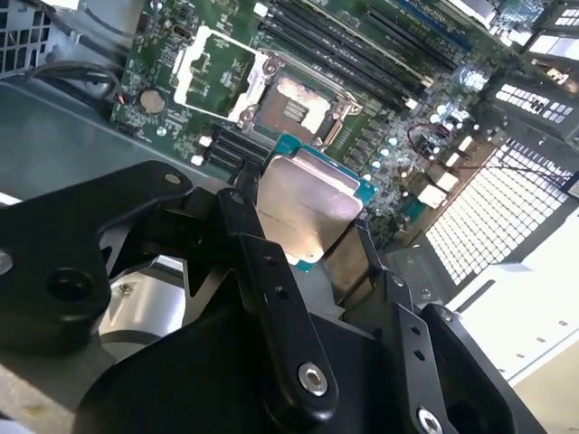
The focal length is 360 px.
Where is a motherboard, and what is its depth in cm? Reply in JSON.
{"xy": [374, 81], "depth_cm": 30.6}
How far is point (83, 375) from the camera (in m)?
0.06
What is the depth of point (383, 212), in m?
0.38
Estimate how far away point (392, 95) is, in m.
0.31
